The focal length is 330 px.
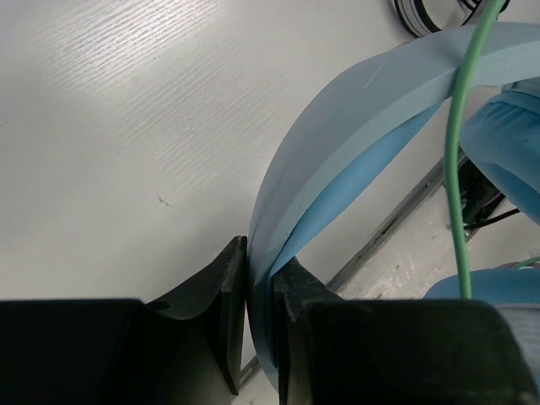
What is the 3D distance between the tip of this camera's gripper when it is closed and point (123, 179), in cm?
17.9

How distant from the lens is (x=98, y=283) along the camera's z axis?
10.96 inches

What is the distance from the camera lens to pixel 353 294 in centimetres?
39.8

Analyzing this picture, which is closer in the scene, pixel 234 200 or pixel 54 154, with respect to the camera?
pixel 54 154

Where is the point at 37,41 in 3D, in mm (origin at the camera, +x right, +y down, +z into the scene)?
(-173, -122, 241)

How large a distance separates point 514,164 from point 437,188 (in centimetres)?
34.0

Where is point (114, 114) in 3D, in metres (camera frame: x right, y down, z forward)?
(-0.129, -0.076, 0.268)

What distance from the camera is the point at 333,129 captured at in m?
0.09

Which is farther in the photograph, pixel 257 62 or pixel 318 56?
pixel 318 56

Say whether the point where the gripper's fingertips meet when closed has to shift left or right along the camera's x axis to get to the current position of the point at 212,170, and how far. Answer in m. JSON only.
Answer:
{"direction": "left", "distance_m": 0.050}

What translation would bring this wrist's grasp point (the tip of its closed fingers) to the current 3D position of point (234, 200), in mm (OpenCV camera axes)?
(-31, -23, 172)

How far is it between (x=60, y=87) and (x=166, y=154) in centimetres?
9.2

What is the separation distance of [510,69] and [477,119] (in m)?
0.06

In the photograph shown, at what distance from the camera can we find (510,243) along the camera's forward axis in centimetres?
53.0

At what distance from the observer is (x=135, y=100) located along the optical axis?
274 mm

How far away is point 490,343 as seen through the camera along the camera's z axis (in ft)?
0.10

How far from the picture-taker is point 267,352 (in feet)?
0.40

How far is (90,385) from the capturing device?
3.0cm

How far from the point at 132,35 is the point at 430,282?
17.93 inches

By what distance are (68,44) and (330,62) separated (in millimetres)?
240

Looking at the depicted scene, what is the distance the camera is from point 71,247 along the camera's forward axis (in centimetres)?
26.6

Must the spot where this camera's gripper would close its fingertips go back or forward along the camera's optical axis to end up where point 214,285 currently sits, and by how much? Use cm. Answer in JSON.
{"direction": "back", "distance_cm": 5.9}

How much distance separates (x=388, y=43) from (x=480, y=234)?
31.4 cm

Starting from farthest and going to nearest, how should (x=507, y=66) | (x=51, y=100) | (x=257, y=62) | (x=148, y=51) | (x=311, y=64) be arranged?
1. (x=311, y=64)
2. (x=257, y=62)
3. (x=148, y=51)
4. (x=51, y=100)
5. (x=507, y=66)

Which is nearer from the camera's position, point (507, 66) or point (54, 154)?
point (507, 66)

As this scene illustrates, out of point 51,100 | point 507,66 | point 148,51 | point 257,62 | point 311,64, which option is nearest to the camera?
point 507,66

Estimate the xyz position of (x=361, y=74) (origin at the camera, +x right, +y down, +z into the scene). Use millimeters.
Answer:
(27, -40, 100)
